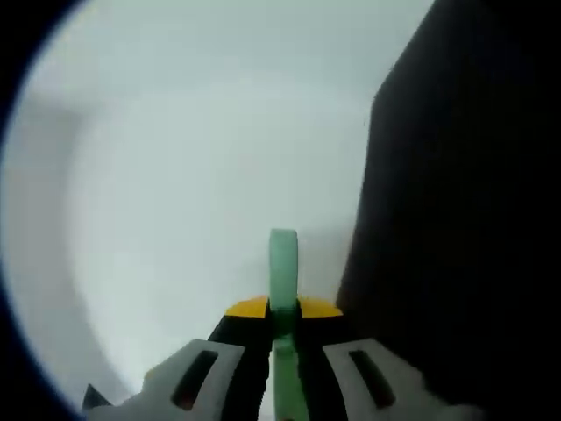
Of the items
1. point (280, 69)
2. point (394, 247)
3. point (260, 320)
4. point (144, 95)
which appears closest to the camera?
point (260, 320)

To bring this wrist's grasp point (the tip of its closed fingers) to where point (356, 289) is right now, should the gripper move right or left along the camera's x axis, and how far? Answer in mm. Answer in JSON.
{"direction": "right", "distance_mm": 128}

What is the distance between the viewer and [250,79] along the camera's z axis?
39.8cm

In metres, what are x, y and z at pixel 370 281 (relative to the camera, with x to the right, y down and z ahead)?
(0.141, 0.108, 0.256)

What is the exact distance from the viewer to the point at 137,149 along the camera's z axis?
1.535 ft

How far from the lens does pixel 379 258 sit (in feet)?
0.811

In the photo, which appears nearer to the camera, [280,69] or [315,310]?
[315,310]

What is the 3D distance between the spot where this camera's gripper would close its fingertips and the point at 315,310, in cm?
4.1

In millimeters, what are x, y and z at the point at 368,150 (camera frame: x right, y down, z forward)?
(202, -145, 379)

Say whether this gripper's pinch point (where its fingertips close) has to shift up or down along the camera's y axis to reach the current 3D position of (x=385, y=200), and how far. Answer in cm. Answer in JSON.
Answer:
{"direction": "up", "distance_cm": 7.5}

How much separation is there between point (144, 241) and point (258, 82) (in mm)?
593

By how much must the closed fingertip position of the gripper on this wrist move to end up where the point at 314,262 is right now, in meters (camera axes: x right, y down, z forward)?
(0.070, 0.068, 0.314)

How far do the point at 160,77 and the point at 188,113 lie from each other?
165 millimetres

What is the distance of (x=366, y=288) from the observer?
259 mm

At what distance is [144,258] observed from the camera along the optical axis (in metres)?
0.480

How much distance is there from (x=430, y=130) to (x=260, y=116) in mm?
399

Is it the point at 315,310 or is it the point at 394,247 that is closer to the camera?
the point at 315,310

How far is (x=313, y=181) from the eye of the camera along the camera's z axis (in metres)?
0.433

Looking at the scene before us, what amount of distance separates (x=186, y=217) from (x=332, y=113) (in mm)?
478

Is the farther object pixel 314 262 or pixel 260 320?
pixel 314 262

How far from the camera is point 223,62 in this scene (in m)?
0.322

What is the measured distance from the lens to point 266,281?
45.2 cm

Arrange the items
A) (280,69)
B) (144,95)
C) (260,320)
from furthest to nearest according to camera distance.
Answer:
(144,95), (280,69), (260,320)

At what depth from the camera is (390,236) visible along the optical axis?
226mm

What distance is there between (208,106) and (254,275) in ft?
1.610

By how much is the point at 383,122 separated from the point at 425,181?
205mm

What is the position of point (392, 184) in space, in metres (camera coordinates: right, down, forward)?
(0.169, -0.043, 0.244)
